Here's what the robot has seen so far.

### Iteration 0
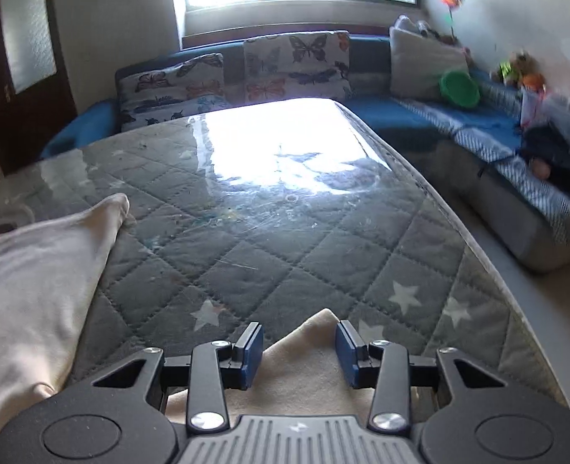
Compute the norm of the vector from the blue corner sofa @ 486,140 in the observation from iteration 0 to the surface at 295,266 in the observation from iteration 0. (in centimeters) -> 140.7 cm
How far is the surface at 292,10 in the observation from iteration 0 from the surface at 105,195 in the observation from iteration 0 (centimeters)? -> 250.1 cm

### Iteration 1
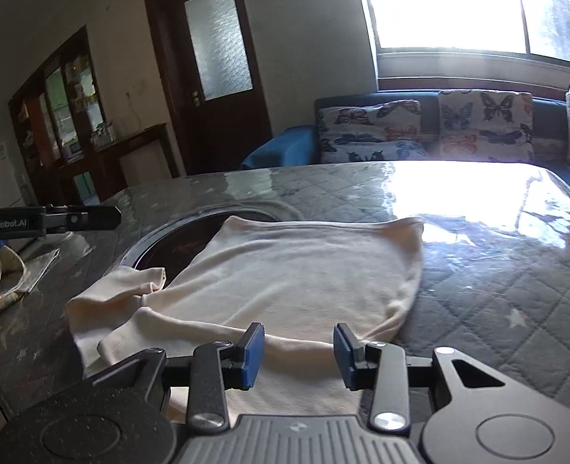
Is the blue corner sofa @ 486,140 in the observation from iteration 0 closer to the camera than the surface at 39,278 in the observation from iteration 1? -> No
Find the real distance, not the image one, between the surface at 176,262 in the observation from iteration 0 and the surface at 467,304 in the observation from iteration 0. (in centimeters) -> 20.3 cm

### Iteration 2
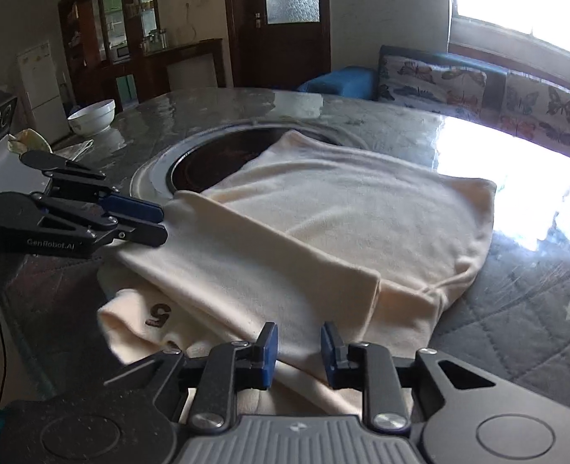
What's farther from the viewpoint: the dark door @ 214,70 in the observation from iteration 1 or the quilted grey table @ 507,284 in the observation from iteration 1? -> The dark door

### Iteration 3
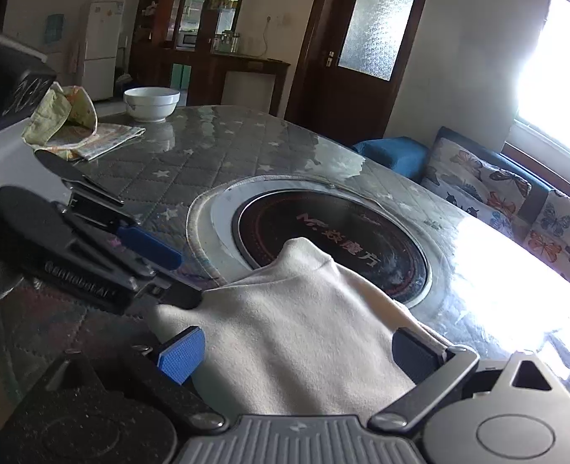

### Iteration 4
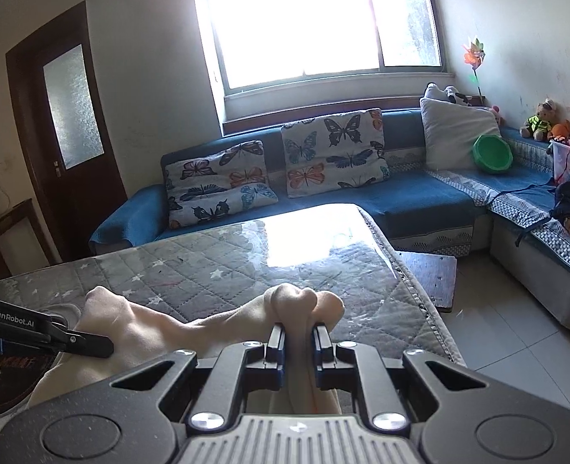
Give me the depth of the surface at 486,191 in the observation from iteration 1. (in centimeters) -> 42.9 cm
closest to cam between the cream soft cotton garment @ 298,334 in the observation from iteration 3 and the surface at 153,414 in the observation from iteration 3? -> The surface at 153,414 in the observation from iteration 3
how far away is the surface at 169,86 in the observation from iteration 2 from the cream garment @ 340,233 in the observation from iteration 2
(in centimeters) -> 296.2 cm
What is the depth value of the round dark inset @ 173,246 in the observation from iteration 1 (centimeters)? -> 47.6 cm
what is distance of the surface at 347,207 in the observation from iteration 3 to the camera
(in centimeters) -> 44.1 cm
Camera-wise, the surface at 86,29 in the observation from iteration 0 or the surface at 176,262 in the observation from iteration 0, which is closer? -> The surface at 176,262 in the observation from iteration 0
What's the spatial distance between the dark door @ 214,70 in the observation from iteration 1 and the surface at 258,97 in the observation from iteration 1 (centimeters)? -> 67.3 cm
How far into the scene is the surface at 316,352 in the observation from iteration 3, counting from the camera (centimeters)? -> 18.6 cm
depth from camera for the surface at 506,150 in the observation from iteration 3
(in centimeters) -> 173.3 cm
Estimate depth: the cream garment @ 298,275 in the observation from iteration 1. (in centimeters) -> 32.8 cm
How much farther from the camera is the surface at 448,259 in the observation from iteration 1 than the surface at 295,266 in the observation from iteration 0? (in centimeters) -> 9.7 cm
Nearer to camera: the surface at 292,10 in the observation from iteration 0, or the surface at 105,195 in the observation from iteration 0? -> The surface at 105,195 in the observation from iteration 0
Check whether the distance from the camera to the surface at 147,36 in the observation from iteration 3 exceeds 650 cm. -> No
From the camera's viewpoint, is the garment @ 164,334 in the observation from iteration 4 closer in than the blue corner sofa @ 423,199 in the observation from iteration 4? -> Yes
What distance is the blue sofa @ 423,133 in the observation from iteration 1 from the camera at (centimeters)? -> 167.5 cm
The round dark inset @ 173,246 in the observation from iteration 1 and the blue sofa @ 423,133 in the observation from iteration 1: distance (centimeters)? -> 168.8 cm
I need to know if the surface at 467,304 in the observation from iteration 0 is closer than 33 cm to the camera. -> Yes
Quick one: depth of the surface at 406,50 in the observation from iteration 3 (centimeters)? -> 174.6 cm
